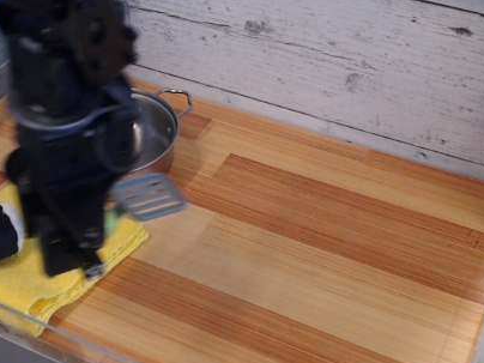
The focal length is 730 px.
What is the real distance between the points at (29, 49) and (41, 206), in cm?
12.4
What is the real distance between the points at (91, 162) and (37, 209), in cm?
6.8
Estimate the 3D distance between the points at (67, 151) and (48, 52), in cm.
5.7
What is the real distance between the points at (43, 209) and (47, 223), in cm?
5.1
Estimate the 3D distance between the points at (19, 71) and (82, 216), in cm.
7.1
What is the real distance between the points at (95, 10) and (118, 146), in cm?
8.4
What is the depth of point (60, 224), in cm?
34.7
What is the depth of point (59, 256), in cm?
36.0
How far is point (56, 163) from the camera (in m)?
0.330
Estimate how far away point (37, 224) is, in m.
0.403
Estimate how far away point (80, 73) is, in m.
0.289
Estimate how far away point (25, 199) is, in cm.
38.2
